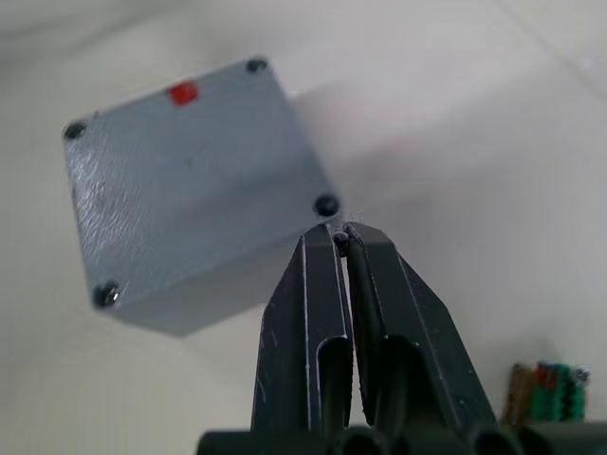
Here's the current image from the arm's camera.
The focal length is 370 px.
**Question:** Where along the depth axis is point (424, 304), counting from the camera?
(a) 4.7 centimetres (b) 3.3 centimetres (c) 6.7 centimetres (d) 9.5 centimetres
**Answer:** (c) 6.7 centimetres

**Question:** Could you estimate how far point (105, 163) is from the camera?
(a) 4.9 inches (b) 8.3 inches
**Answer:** (a) 4.9 inches

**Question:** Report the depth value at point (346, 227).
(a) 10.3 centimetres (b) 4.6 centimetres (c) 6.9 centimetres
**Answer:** (a) 10.3 centimetres

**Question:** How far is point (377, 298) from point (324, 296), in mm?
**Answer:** 10 millimetres.

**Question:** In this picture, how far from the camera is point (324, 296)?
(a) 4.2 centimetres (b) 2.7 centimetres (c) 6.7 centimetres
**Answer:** (c) 6.7 centimetres

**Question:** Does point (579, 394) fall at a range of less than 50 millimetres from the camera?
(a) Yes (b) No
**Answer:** (b) No

